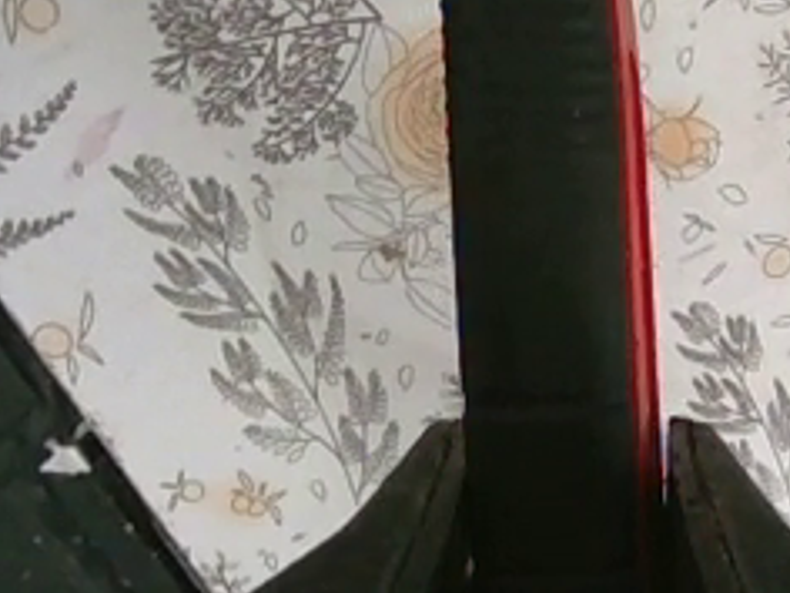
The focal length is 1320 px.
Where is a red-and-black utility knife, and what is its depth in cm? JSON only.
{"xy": [554, 246], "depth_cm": 12.1}
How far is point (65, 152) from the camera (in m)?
0.271
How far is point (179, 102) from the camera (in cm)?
27.4
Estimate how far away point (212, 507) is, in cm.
32.0
